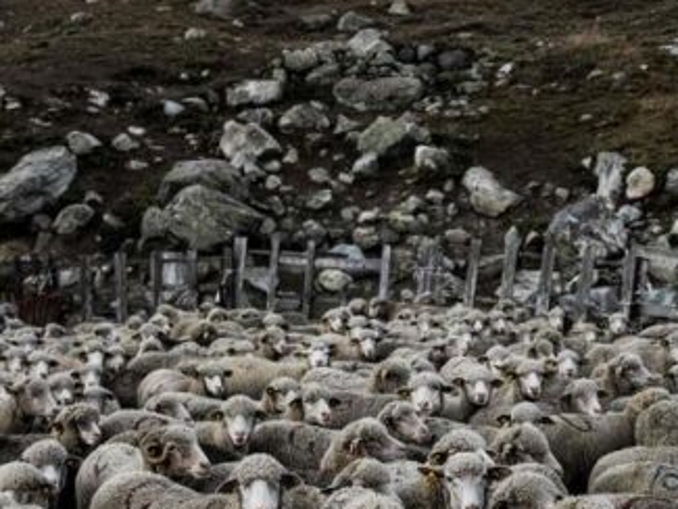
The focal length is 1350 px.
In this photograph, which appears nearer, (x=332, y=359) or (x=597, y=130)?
(x=332, y=359)

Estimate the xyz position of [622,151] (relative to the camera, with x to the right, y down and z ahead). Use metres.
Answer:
(6.53, -2.38, 30.94)

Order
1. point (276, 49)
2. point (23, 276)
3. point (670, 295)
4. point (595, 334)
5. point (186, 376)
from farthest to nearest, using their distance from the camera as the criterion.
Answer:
point (276, 49) > point (23, 276) > point (670, 295) > point (595, 334) > point (186, 376)

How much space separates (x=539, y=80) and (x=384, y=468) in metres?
29.7

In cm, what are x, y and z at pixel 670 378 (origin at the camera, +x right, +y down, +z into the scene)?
(375, 140, 1515)

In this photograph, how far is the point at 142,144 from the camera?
34873mm

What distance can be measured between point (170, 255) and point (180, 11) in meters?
19.2

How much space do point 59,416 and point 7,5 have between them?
3971cm

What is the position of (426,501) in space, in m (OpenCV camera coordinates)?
(0.55, 1.54, 8.39)

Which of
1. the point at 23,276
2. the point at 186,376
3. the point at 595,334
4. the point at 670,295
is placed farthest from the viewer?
the point at 23,276

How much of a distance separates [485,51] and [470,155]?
743 cm

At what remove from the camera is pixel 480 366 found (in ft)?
47.0

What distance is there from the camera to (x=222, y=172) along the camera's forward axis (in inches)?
1282

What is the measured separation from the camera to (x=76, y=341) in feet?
62.2

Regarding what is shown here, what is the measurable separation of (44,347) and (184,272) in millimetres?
11587

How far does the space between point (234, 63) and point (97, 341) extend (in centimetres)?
2327

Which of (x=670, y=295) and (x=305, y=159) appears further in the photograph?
(x=305, y=159)

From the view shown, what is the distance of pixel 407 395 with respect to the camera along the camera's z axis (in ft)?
43.5

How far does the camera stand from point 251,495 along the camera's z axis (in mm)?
7987

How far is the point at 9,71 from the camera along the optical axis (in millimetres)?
38346

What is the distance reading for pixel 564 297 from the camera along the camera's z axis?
26.1 meters

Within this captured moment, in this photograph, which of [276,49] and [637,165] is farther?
[276,49]

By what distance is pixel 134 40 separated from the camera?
4208 centimetres
